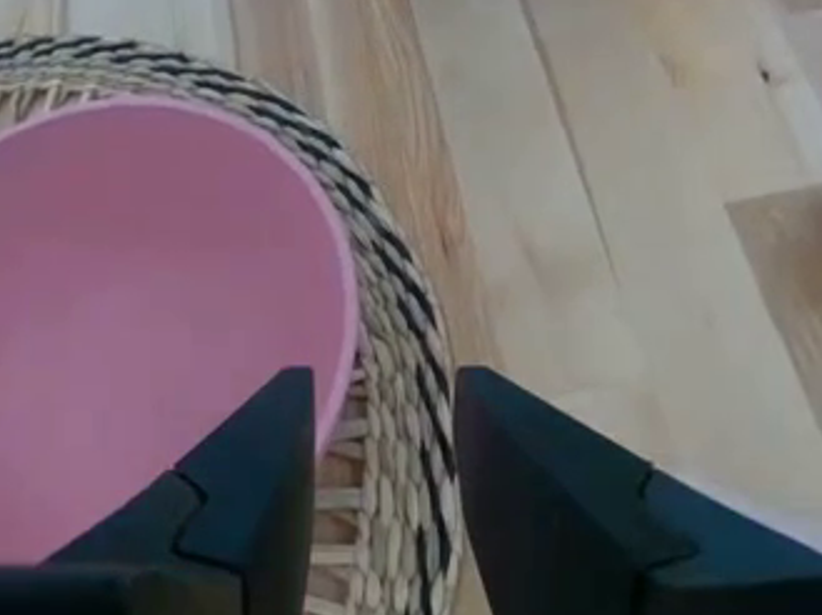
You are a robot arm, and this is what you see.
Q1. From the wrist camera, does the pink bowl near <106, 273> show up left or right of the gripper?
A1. left

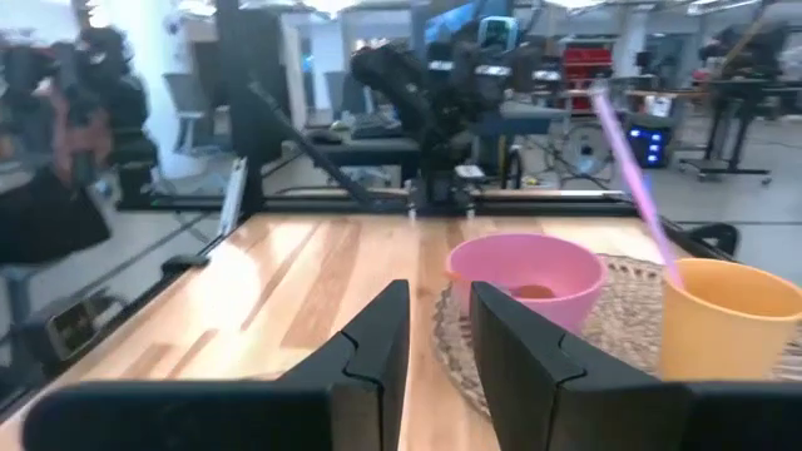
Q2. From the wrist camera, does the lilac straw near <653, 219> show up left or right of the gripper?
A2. right

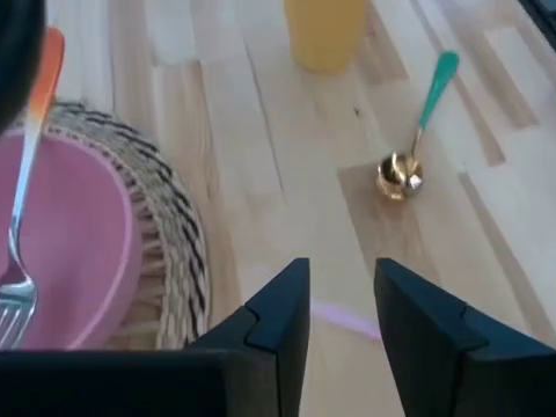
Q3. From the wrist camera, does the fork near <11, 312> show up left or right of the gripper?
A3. left

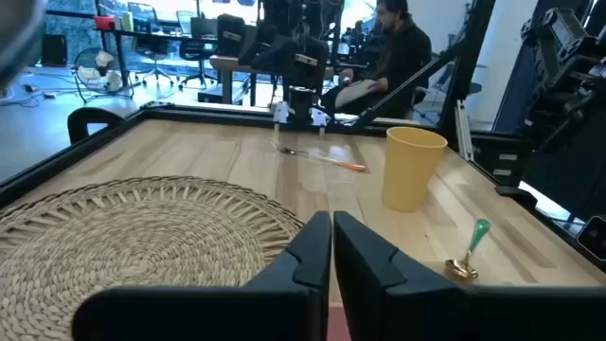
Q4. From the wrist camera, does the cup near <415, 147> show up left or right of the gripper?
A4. right

